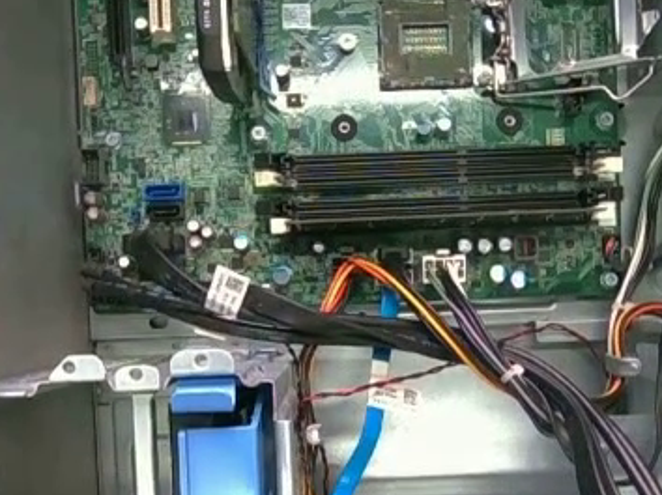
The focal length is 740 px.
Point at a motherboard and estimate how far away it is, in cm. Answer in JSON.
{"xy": [296, 43], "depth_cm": 33.8}
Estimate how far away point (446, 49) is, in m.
0.336
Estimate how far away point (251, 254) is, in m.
0.339
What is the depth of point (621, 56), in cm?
31.6
